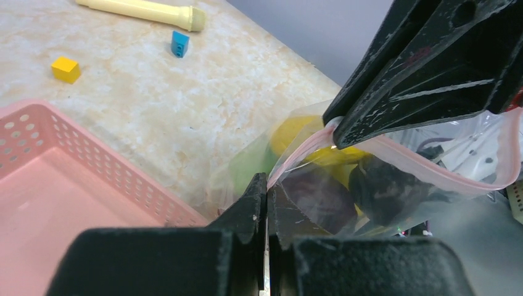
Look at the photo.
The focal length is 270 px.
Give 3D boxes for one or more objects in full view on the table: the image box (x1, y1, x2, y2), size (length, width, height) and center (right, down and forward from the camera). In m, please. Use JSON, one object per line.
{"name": "yellow cube", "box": [51, 57, 81, 84], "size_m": [0.029, 0.024, 0.026], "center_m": [-0.291, -0.114, 0.401]}

